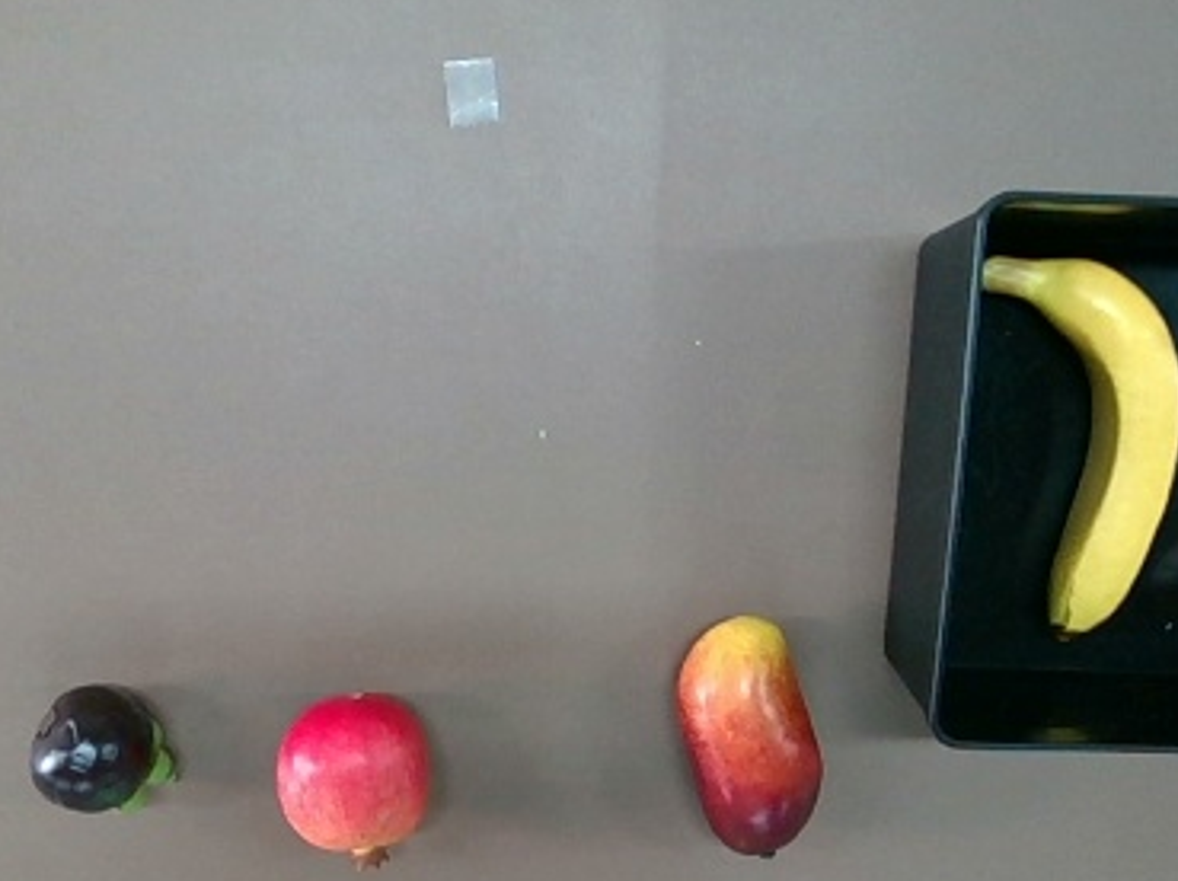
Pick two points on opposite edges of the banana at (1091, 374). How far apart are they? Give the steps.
Physical span ≈ 16.1 cm
Edge pixels: (1069, 258), (1132, 584)
Span in pixels = sqrt((1132 - 1069)^2 + (584 - 258)^2) = 332 px
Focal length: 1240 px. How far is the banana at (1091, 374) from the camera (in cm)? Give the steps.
Depth = focal length * physical span / span in pixels = 1240 * 16.1 / 332 = 60.1 cm
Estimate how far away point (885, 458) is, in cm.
62.9
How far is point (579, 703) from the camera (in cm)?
65.2
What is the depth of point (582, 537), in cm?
63.5
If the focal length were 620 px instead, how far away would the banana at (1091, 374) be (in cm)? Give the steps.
Depth = focal length * physical span / span in pixels = 620 * 16.1 / 332 = 30.1 cm
